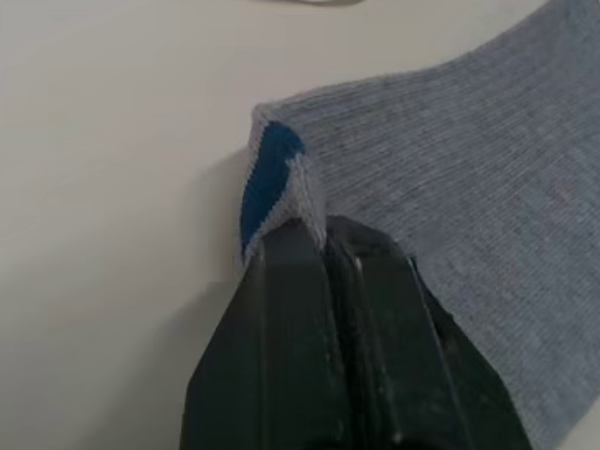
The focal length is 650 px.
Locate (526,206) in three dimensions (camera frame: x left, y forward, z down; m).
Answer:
(-0.045, 0.135, -0.004)

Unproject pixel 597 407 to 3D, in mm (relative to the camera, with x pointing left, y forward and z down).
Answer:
(-51, 118, 31)

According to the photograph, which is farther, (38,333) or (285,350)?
(38,333)

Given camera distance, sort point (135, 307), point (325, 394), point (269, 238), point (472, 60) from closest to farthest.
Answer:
point (325, 394) < point (269, 238) < point (135, 307) < point (472, 60)

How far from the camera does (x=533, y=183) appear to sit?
0.140m

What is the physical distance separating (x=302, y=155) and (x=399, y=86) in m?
0.043

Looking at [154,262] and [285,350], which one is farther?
[154,262]

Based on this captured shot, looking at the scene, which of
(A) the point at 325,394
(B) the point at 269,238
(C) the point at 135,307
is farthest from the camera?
(C) the point at 135,307

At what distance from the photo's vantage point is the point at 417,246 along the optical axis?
12.0 centimetres

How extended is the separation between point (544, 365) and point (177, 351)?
0.062 meters

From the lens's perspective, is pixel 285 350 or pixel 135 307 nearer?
pixel 285 350

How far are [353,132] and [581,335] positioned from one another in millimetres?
54

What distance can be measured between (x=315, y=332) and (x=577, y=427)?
2.71 inches

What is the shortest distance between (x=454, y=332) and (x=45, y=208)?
3.12 inches

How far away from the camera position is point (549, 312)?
121 mm

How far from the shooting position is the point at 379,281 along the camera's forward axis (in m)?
0.075

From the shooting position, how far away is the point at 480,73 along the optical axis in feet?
0.512

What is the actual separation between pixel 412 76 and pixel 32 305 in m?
0.089

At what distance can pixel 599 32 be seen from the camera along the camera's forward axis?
0.184 m

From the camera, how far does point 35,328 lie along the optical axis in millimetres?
105

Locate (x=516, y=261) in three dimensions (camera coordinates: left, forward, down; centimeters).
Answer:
(-4.0, 12.6, 0.7)

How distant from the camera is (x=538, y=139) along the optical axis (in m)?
0.149

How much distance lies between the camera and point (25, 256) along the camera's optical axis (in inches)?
4.38
